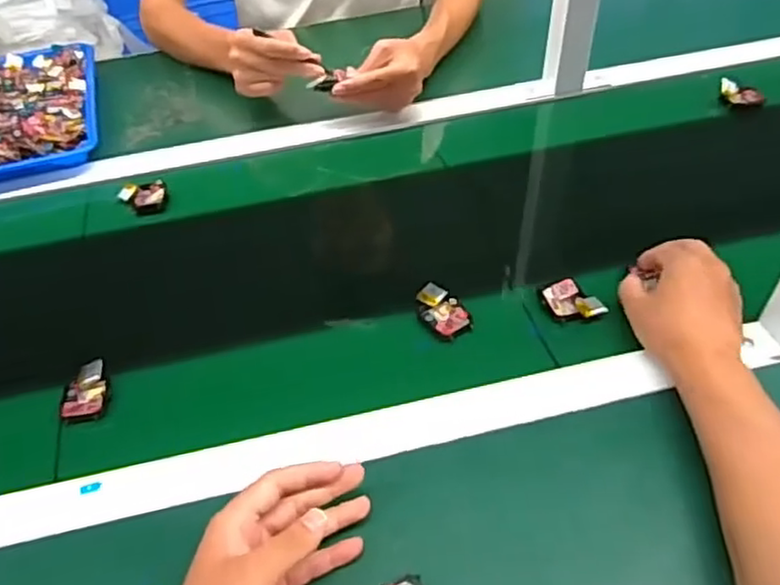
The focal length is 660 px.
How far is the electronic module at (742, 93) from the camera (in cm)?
81.0
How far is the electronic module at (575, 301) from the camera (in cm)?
59.6
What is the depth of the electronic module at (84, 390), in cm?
55.8
